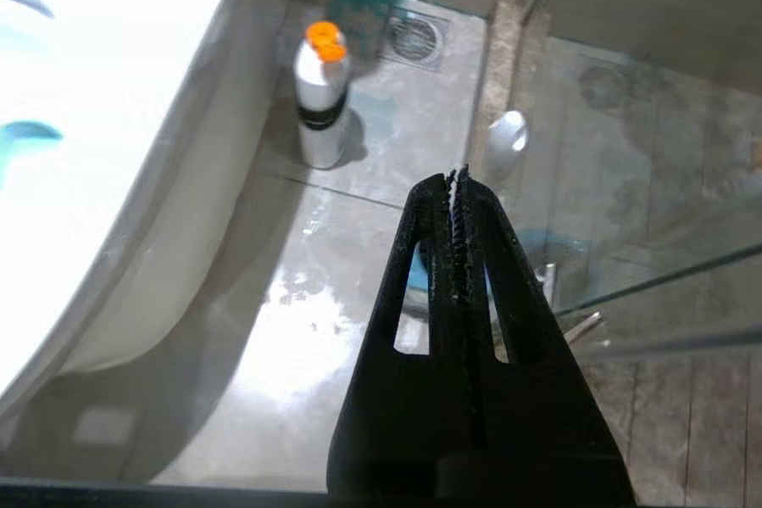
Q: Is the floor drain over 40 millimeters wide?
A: Yes
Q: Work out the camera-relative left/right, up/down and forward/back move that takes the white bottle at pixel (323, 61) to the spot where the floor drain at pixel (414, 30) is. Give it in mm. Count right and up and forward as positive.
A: [104, 144, 323]
